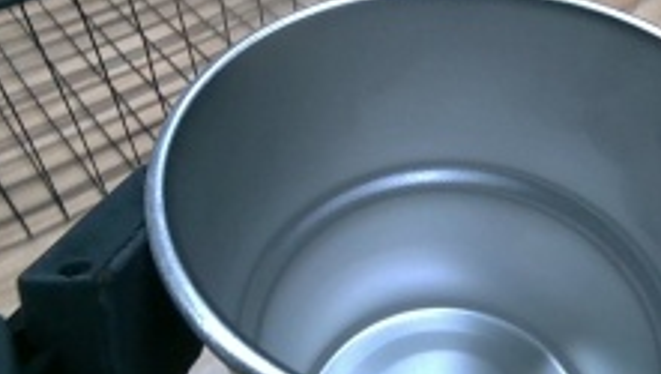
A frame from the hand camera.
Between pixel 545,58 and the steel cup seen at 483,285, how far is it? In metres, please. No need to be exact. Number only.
0.05
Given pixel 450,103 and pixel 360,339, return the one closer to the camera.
pixel 450,103
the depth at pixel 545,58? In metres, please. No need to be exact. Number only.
0.10
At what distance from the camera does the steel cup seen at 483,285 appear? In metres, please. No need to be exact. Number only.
0.13
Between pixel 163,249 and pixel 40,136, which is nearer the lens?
pixel 163,249
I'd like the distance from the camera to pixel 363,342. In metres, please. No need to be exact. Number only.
0.13
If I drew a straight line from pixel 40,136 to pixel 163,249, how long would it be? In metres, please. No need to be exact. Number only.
0.20
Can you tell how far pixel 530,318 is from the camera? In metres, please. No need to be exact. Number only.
0.12
